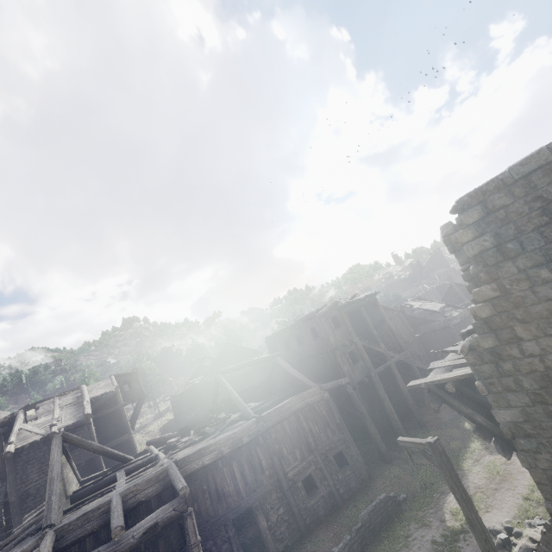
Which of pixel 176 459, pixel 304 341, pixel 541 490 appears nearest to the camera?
pixel 541 490

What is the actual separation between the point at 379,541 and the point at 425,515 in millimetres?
2286

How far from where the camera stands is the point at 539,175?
21.4 ft

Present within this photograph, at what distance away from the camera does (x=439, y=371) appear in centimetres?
1042

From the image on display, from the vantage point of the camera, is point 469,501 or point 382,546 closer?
point 469,501

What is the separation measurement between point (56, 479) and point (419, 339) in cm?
3182

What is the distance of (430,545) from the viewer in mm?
10469

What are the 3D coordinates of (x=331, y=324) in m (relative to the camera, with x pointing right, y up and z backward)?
(4.21, -3.69, -20.91)

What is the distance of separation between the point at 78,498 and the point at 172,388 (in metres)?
60.1

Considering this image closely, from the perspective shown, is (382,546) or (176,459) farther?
(176,459)

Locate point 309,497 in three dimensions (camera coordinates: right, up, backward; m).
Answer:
(1.77, -11.79, -14.70)

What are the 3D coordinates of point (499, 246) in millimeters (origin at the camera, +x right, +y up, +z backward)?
(5908, 785, -7285)

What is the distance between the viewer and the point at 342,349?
2044cm

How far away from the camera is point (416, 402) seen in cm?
2422

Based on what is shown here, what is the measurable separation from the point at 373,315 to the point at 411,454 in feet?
38.7

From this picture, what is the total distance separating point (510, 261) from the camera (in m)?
7.18

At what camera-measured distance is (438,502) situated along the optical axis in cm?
1244

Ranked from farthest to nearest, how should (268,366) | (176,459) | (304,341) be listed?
1. (268,366)
2. (304,341)
3. (176,459)

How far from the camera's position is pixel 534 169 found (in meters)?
6.54

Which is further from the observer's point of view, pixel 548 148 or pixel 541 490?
pixel 541 490

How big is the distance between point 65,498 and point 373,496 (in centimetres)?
1586

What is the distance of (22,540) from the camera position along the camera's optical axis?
1145cm

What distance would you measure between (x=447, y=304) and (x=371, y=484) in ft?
76.6
